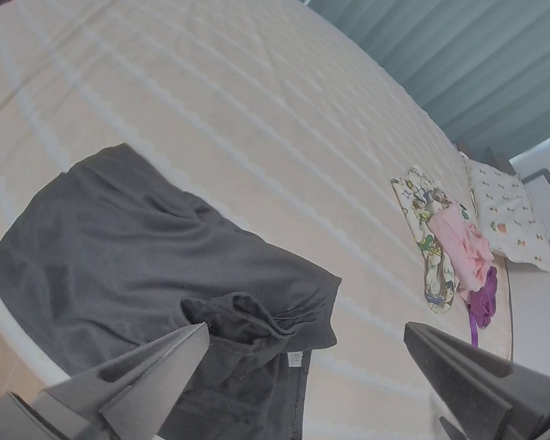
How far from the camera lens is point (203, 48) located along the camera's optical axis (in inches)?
12.91

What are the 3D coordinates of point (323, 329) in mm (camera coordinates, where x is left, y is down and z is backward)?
(-51, 121, -213)

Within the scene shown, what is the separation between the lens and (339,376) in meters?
0.21

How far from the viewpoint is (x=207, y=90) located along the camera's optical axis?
0.959 feet

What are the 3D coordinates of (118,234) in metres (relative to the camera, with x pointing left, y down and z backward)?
(0.127, 0.011, -0.154)

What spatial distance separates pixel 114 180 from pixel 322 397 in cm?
30.2

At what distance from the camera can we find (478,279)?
1.041 ft

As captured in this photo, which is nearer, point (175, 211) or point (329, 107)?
point (175, 211)

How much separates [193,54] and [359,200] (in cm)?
39.0

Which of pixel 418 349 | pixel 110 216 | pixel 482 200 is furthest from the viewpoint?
pixel 482 200

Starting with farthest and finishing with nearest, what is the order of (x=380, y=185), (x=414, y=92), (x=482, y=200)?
1. (x=414, y=92)
2. (x=482, y=200)
3. (x=380, y=185)

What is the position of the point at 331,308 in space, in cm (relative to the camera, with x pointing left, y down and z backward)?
(-6.4, 10.3, -23.0)

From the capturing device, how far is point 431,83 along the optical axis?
101.0 centimetres

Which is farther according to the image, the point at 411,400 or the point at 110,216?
the point at 411,400

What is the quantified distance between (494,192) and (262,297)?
123.3 centimetres

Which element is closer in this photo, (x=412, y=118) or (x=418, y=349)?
(x=418, y=349)

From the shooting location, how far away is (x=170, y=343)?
2.93 inches

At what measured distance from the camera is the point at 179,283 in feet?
0.53

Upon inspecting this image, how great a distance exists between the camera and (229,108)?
29.7cm

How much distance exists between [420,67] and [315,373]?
5.336 feet

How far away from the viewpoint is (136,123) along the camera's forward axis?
0.742 ft

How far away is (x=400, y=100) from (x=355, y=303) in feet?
2.96

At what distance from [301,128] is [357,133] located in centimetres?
16.4
